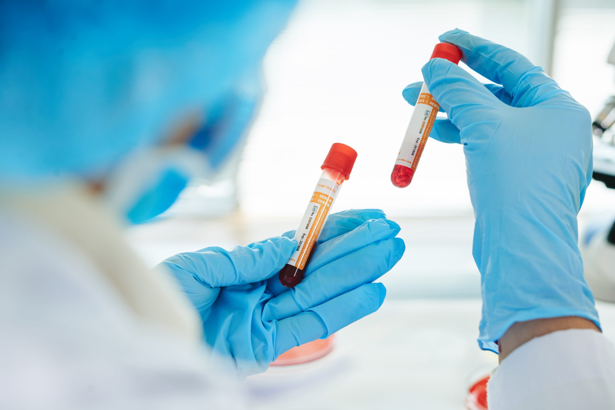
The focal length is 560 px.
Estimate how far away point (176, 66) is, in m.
0.14
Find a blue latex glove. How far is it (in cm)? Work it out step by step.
Location: (516, 181)
Edges: (487, 41), (546, 316)
Size in the image = sqrt((546 - 487)^2 + (316 - 41)^2) = 281 px
Actual size: about 14.4 cm
Depth = focal length * actual size / size in the image = 560 * 14.4 / 281 = 28.7 cm
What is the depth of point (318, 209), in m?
0.31
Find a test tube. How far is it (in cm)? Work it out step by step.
Location: (420, 124)
Edges: (398, 187), (449, 44)
Size in the image = sqrt((449 - 398)^2 + (187 - 44)^2) = 152 px
Actual size: about 8.6 cm
Depth = focal length * actual size / size in the image = 560 * 8.6 / 152 = 31.7 cm
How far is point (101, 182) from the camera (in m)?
0.15
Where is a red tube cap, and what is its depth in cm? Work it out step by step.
Location: (341, 158)
Edges: (326, 154), (353, 163)
Size in the image = sqrt((353 - 326)^2 + (163 - 154)^2) = 28 px
Actual size: about 1.6 cm
Depth = focal length * actual size / size in the image = 560 * 1.6 / 28 = 32.0 cm
